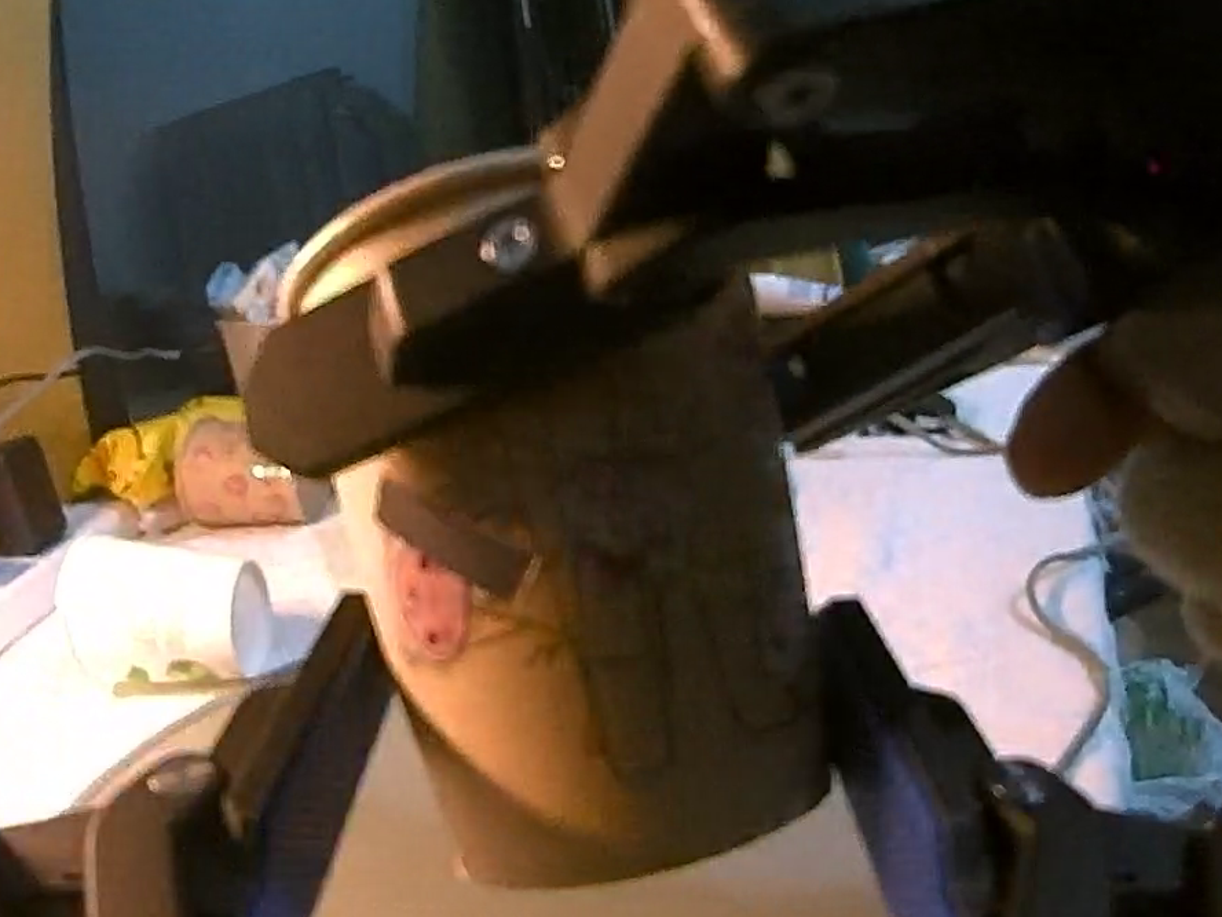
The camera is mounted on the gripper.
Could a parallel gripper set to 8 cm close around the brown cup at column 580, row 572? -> Yes.
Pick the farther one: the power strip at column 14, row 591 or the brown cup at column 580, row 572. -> The power strip.
